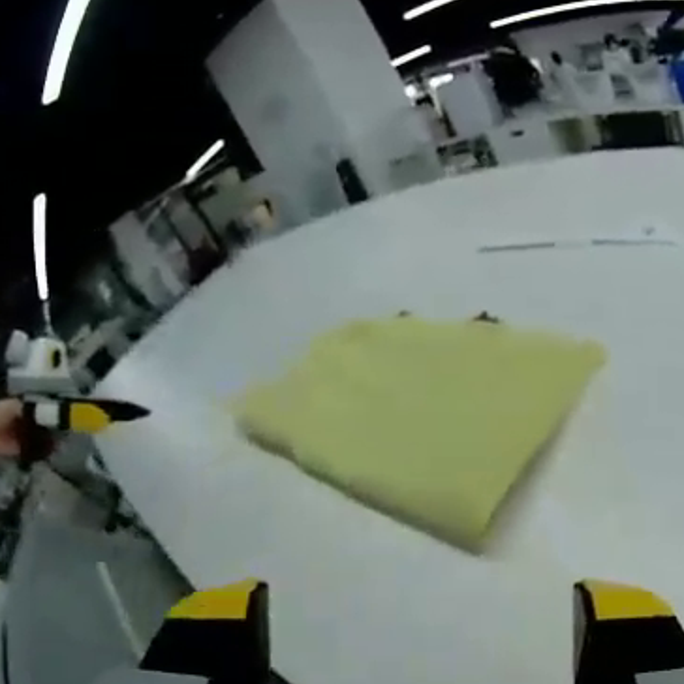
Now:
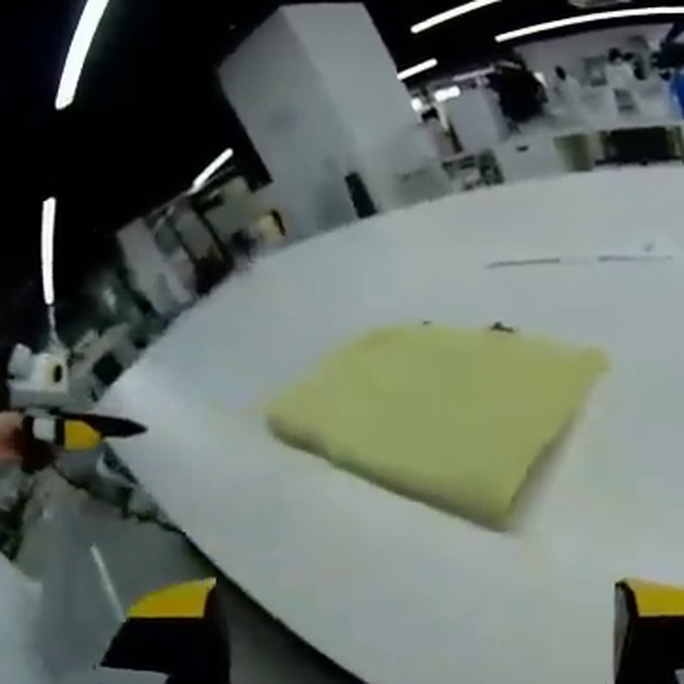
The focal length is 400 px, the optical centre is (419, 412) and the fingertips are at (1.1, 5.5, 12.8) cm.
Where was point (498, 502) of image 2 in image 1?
[475, 521]
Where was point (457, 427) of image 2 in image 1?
[434, 431]
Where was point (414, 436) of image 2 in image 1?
[388, 441]
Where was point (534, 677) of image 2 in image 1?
out of view
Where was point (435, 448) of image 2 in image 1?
[409, 455]
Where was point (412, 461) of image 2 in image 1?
[385, 469]
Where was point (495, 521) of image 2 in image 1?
[470, 542]
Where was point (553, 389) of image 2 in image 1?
[544, 386]
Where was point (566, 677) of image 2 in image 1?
out of view
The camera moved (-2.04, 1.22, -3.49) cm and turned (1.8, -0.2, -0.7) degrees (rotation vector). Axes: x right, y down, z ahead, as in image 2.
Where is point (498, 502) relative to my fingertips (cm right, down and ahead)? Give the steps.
Same point in image 1: (475, 521)
Lens distortion: small
Without the rotation = (475, 521) rotated by (-1.8, 0.2, 0.7) degrees = (476, 535)
Shift in y = 535 − 502 = 33 px
Pixels from centre = 535 − 412 = 123 px
Depth = (focal length × move down − pixels from centre × move ahead) / shift = (400 × 1.22 − 123 × (-3.49)) / 33 = (488 − (-429.27)) / 33 = 917.27 / 33 = 27.8 cm
Right of the camera ≈ 5.7 cm
Down from the camera ≈ 6.5 cm
From the fingertips = (right, down, depth) − fingertips = (5.7, 6.5, 27.8) − (1.1, 5.5, 12.8) = (4.6, 1.0, 15.0) cm
If I closed now, would that point be between the fingertips? no
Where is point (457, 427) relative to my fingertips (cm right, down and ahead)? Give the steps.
Same point in image 1: (434, 431)
Lens distortion: small
Without the rotation = (434, 431) rotated by (-1.8, 0.2, 0.7) degrees = (435, 444)
Shift in x = 435 − 457 = -22 px
Pixels from centre = 435 − 419 = 16 px
Depth = (focal length × move right − pixels from centre × move ahead) / shift = (400 × (-2.04) − 16 × (-3.49)) / (-22) = (-816 − (-55.84)) / (-22) = -760.16 / (-22) = 34.6 cm
Right of the camera = (x − centre x) × depth / focal length = (457 − 419) × 34.6 / 400 = 3.3 cm
Down from the camera = (y − centre y) × depth / focal length = (427 − 412) × 34.6 / 400 = 1.3 cm
From the fingertips = (right, down, depth) − fingertips = (3.3, 1.3, 34.6) − (1.1, 5.5, 12.8) = (2.2, -4.2, 21.8) cm
If I closed now, would that point be between the fingertips? no
